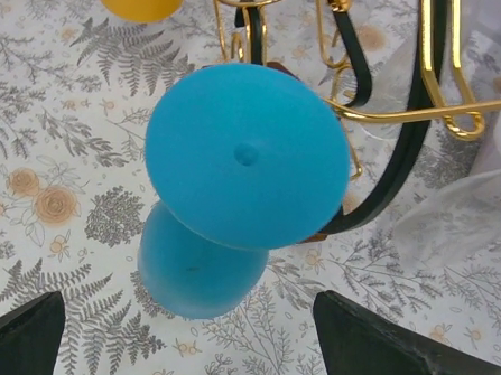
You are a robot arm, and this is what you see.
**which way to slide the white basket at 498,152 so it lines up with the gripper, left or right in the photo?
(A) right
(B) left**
B

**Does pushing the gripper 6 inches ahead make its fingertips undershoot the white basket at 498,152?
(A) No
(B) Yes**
B

